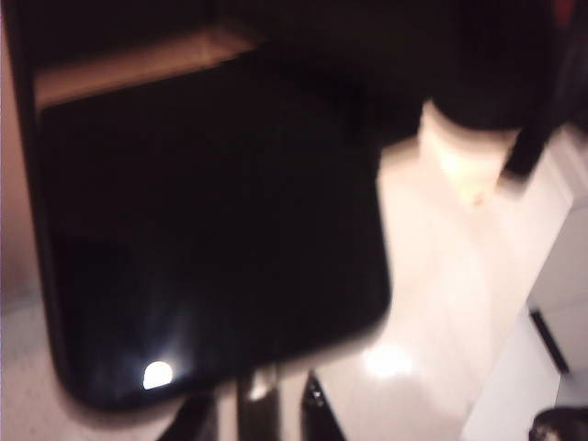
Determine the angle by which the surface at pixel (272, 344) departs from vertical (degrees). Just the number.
62
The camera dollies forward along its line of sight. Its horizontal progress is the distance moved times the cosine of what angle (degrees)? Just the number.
39
